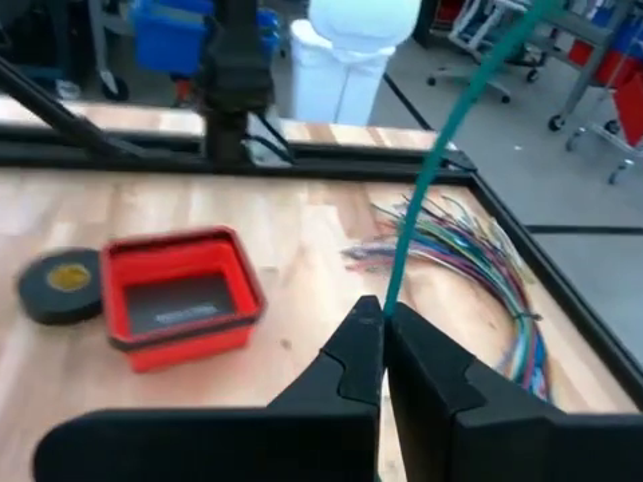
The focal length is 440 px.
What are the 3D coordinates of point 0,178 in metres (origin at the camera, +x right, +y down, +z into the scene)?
(-0.355, -0.069, 0.496)

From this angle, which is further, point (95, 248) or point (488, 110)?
point (488, 110)

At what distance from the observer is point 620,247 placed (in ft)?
6.687

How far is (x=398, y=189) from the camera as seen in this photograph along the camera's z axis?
61.7cm

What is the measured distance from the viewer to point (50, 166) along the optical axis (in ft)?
1.705

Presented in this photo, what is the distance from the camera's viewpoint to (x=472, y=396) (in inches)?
2.36

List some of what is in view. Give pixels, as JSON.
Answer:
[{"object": "teal wire", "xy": [391, 289]}]

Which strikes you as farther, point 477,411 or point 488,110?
point 488,110

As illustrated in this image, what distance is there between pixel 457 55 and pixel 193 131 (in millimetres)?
4170

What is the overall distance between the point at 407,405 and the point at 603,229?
2.503 metres

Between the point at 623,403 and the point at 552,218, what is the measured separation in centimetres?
197.0

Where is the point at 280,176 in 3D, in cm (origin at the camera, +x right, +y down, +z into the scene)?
(-5.4, -8.8, 59.0)

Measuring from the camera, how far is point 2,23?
205.8cm

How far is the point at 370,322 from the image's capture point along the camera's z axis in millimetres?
89

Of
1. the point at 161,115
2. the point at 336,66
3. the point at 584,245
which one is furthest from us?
the point at 584,245

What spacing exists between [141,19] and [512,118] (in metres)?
2.605

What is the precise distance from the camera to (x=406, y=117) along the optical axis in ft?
9.245

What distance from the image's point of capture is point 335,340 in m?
0.079
